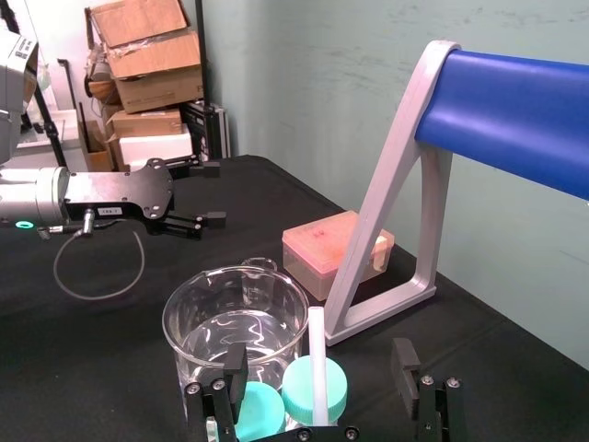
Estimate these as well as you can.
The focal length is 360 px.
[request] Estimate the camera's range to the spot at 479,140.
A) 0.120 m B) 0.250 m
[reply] B) 0.250 m
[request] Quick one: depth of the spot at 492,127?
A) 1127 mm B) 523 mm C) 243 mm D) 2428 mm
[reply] C) 243 mm
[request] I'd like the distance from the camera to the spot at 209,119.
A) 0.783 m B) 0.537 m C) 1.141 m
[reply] C) 1.141 m
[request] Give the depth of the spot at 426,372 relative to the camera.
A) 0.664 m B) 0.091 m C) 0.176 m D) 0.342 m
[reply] D) 0.342 m
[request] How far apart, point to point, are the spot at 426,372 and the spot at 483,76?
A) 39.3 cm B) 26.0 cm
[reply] B) 26.0 cm
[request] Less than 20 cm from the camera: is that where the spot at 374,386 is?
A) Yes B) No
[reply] B) No
